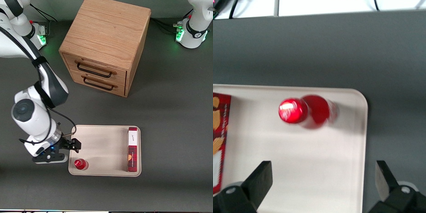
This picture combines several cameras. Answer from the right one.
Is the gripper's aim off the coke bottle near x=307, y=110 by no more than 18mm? no
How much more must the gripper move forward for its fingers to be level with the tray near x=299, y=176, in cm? 19.1cm
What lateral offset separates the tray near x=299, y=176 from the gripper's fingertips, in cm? left: 6.1cm
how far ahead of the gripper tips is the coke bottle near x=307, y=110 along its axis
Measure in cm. 4.8cm
